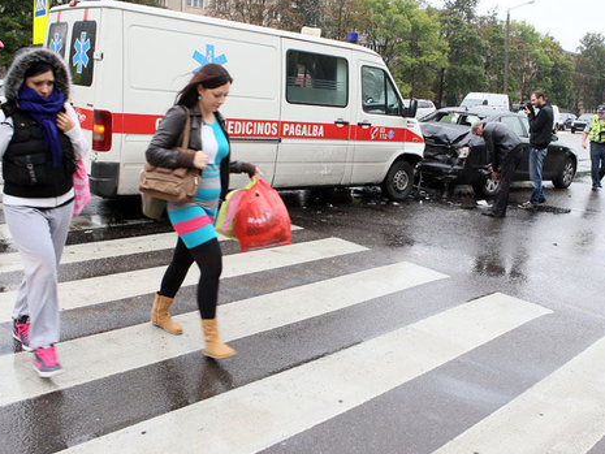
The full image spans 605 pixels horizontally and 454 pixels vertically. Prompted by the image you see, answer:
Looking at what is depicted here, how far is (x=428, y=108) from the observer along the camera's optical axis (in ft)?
112

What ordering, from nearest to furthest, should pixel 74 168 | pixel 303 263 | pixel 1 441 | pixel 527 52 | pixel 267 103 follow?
pixel 1 441, pixel 74 168, pixel 303 263, pixel 267 103, pixel 527 52

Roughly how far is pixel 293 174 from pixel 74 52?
317 cm

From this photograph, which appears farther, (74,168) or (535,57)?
(535,57)

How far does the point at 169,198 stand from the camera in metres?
3.63

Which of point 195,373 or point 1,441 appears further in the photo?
point 195,373

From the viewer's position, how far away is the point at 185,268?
415 cm

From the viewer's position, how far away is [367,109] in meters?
9.07

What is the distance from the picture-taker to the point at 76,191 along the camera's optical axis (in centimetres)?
377

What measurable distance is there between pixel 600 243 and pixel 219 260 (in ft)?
20.6

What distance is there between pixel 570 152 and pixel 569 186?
0.82 m

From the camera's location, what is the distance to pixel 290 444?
10.1ft

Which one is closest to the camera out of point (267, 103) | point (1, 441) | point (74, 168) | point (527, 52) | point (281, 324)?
point (1, 441)

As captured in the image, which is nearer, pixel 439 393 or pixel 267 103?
pixel 439 393

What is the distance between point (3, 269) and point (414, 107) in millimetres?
6545

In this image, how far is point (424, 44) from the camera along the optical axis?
153ft

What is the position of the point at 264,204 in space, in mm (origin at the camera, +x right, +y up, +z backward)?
(-250, 151, -3989)

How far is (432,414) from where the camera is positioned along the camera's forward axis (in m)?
3.45

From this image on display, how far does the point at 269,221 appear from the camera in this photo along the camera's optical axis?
13.1ft

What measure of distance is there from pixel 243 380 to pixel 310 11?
4410 centimetres

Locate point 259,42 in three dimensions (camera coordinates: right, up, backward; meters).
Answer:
(-0.55, 2.40, -7.63)

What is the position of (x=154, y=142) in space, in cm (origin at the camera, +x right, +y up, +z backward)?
(-89, 51, -362)

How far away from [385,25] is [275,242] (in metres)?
43.3
